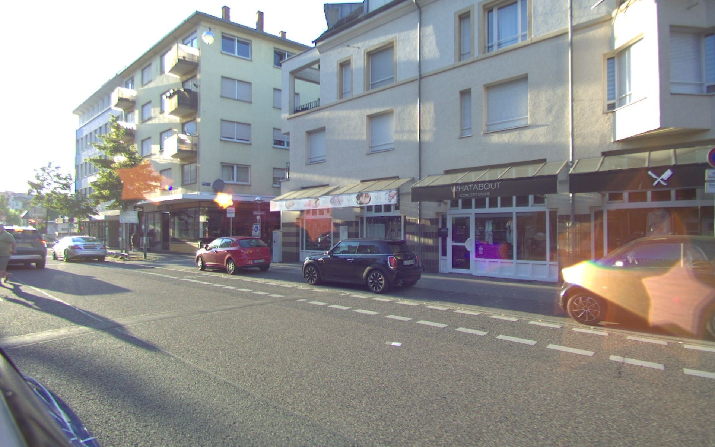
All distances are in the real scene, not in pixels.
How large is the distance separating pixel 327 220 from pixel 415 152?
6003mm

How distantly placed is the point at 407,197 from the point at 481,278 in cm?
411

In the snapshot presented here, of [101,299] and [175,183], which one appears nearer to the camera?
[101,299]

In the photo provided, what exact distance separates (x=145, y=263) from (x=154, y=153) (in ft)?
44.7

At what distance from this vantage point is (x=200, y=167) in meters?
25.9

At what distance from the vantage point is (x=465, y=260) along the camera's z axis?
13.3m

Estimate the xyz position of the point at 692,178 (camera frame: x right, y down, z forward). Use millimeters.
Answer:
(7558, -936, 8237)

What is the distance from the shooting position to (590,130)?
34.9 feet

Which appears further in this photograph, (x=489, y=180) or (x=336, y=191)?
(x=336, y=191)

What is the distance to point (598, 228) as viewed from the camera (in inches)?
421

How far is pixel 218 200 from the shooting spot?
24.8 m

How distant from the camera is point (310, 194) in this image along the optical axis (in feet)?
61.4

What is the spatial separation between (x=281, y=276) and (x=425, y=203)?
6035 millimetres

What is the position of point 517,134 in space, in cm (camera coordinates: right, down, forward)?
(531, -276, 1196)

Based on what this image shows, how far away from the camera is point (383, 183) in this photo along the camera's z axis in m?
15.4

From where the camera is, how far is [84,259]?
68.1 feet

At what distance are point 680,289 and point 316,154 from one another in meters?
15.2

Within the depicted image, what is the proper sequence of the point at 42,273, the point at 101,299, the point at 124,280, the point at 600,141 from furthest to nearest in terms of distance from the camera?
1. the point at 42,273
2. the point at 124,280
3. the point at 600,141
4. the point at 101,299

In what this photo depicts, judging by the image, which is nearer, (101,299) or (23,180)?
(101,299)

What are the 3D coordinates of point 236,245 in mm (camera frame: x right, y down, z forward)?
(-4449, 882, 14314)

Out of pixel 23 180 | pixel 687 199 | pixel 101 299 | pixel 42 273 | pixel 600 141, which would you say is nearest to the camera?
pixel 101 299

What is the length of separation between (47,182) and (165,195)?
1757 cm

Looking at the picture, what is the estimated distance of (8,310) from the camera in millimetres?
7041
